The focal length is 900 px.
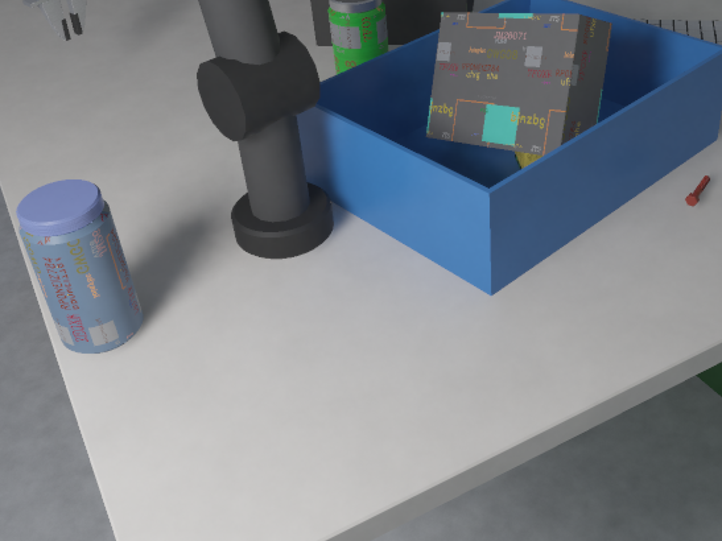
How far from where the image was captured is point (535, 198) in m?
0.854

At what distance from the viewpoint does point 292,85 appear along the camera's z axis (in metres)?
0.864

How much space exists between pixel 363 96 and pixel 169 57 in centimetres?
47.2

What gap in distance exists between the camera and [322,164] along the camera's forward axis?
1011 mm

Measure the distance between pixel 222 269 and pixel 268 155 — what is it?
5.35 inches

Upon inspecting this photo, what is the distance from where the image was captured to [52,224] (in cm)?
77.5

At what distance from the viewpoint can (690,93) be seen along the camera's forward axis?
0.969 metres

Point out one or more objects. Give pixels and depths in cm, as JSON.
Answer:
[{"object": "box", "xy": [518, 79], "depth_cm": 96.0}, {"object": "jar", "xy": [357, 25], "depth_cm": 115.9}]

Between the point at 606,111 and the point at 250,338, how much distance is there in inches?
22.32

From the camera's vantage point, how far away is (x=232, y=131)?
0.877 meters

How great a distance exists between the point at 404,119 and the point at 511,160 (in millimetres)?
150

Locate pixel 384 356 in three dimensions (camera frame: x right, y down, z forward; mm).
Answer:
(22, 78, 824)

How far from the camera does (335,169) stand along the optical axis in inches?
39.13

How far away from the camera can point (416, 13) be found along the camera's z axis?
1.326 metres

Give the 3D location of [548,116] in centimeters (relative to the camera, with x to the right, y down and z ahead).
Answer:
(19.7, -16.2, 93.1)
